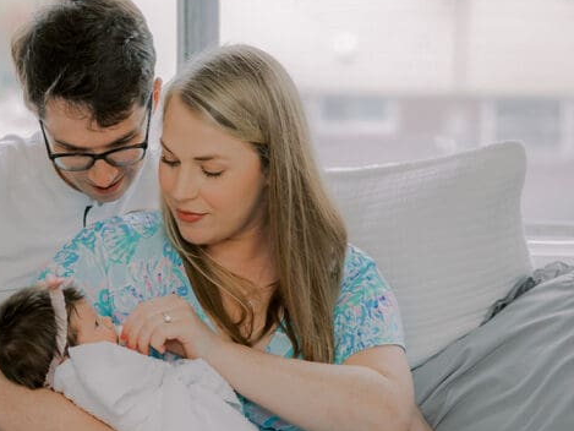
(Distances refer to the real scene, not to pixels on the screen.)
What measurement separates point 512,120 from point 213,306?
1177mm

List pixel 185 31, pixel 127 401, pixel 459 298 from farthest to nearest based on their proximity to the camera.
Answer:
pixel 185 31, pixel 459 298, pixel 127 401

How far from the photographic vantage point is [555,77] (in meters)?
2.81

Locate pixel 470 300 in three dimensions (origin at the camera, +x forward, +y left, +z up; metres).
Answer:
(2.26, -0.33, -0.15)

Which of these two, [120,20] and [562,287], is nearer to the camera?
[120,20]

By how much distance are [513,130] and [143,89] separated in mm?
1242

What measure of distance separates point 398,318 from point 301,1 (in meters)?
1.07

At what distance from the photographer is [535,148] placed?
9.39 ft

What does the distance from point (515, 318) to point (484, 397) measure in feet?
0.58

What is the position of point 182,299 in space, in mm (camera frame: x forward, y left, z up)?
(1867, 159, -128)

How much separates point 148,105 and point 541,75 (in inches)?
47.3

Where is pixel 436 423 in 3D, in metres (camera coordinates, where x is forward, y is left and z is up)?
(2.12, -0.25, -0.36)

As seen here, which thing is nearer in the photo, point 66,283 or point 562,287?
point 66,283

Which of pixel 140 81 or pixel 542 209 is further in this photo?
pixel 542 209

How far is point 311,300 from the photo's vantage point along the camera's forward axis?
75.5 inches

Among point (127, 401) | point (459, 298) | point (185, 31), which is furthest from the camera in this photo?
point (185, 31)

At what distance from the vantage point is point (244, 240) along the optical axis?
6.55 feet

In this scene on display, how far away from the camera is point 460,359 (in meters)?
2.18

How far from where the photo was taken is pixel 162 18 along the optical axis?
2857mm

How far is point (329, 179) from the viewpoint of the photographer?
91.7 inches

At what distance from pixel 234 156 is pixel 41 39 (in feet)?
1.12

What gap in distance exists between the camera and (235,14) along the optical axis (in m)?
2.84

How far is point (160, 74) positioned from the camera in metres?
2.89
